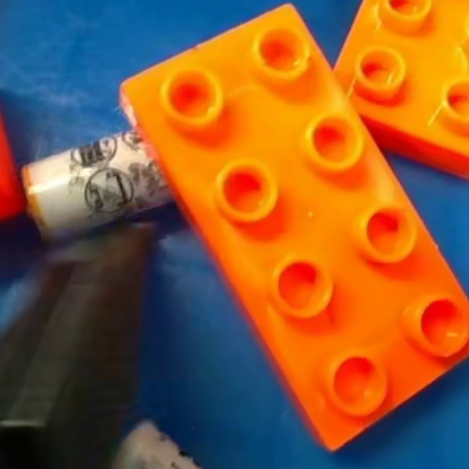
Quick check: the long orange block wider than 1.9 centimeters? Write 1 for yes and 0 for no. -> 1
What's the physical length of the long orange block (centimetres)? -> ~6.4 centimeters
